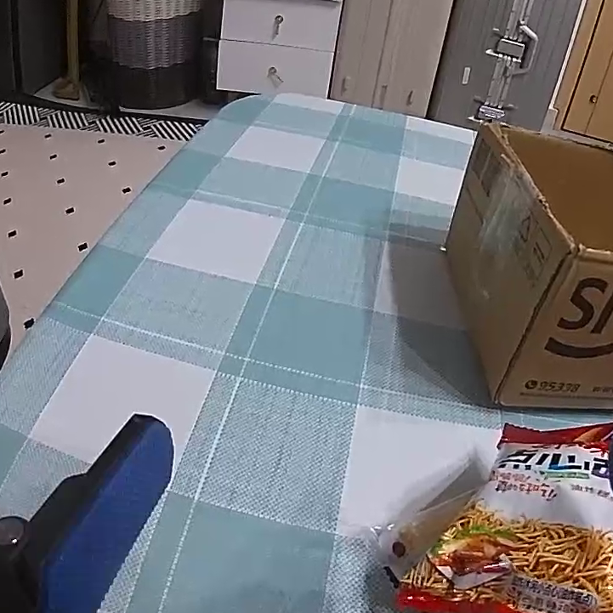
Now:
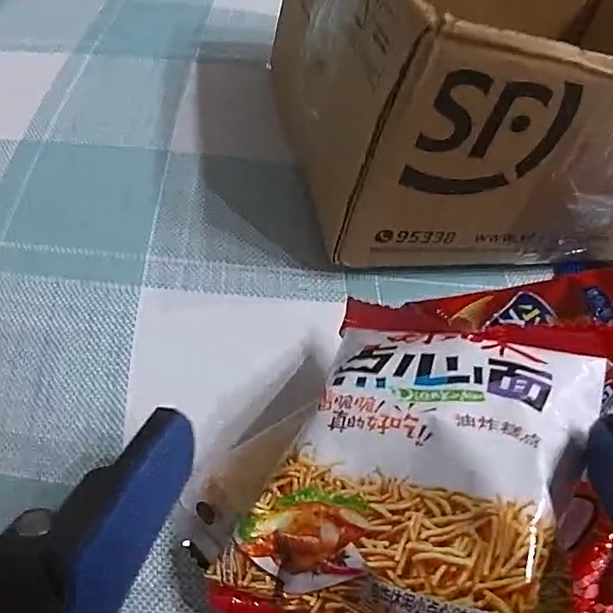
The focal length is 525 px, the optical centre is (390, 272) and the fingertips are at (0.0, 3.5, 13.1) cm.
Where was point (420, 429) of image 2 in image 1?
[550, 492]
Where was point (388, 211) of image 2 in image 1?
[535, 367]
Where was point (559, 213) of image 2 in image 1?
out of view
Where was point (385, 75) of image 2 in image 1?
[540, 279]
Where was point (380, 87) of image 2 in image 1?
[537, 287]
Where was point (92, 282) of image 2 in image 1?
[320, 397]
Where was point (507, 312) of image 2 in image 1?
[610, 436]
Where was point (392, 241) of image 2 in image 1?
[536, 389]
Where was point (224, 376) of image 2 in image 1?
[415, 468]
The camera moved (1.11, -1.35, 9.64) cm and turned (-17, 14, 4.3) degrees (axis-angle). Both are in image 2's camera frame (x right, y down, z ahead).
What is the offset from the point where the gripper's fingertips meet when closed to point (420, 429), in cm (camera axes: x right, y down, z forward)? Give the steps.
Match in image 1: (550, 492)
Lens distortion: too large to triangulate
Depth by eye ≈ 12.6 cm
Right of the camera = (x − centre x) × depth ÷ focal length = (420 − 390) × 12.6 ÷ 525 = 0.7 cm
Down from the camera = (y − centre y) × depth ÷ focal length = (429 − 272) × 12.6 ÷ 525 = 3.8 cm
From the fingertips = (right, down, depth) − fingertips = (0.7, 3.8, 12.6) − (0.0, 3.5, 13.1) = (0.7, 0.3, -0.5) cm
Is that point where the fingertips would close? yes
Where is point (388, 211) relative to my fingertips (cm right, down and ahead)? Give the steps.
Match in image 1: (535, 367)
Lens distortion: too large to triangulate
Depth by eye ≈ 20.0 cm
Right of the camera = (x − centre x) × depth ÷ focal length = (388 − 390) × 20.0 ÷ 525 = -0.1 cm
Down from the camera = (y − centre y) × depth ÷ focal length = (211 − 272) × 20.0 ÷ 525 = -2.3 cm
From the fingertips = (right, down, depth) − fingertips = (-0.1, -2.3, 20.0) − (0.0, 3.5, 13.1) = (-0.1, -5.8, 6.9) cm
Is that point where the fingertips would close? no
